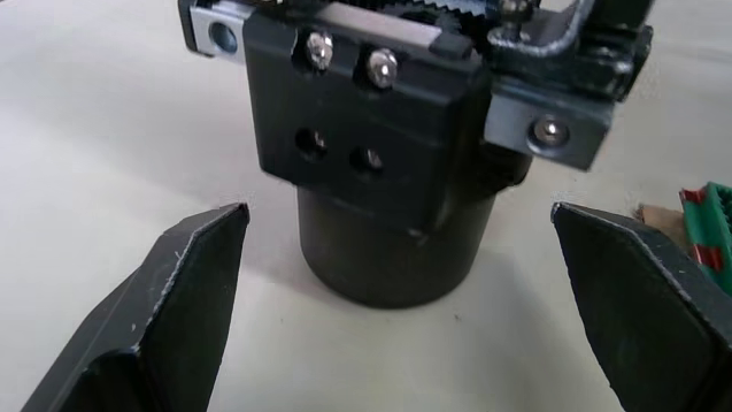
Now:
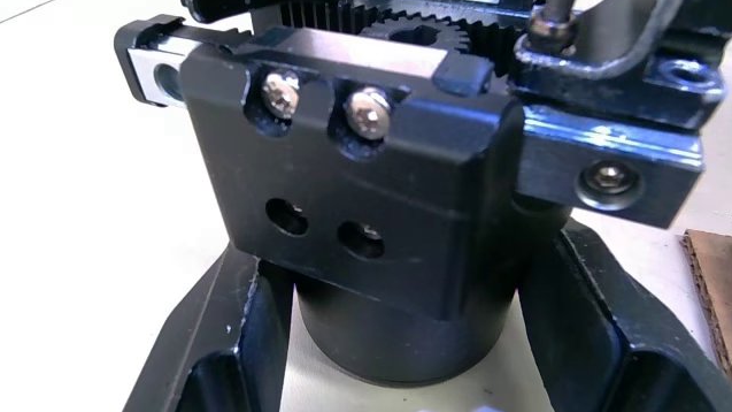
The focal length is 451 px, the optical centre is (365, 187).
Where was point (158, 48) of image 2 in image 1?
[213, 9]
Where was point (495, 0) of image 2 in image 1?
out of view
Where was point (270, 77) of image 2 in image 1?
[312, 36]
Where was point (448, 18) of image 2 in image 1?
[446, 7]
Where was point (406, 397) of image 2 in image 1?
[389, 320]
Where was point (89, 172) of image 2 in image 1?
[118, 123]
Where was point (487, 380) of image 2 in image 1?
[458, 308]
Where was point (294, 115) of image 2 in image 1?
[329, 65]
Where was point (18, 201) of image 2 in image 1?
[56, 143]
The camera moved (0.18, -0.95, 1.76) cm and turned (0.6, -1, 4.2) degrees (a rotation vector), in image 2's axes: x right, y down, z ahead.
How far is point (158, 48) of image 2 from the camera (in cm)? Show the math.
Match in image 1: (213, 9)
Lens distortion: small
With the camera's turn undone = (213, 9) rotated by (-0.6, 1, -4.2) degrees = (210, 27)
Parallax in x = 210 - 158 = 52 px
Pixels from centre = 210 - 365 = -155 px
Depth = (focal length * move right - pixels from centre * move ahead) / parallax = (451 * 0.18 - (-155) * 1.76) / 52 = (81.18 - (-272.8)) / 52 = 353.98 / 52 = 6.8 cm
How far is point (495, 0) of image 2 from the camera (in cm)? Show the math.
Match in image 1: out of view, so can't triangulate
Estimated depth ~ 7.2 cm
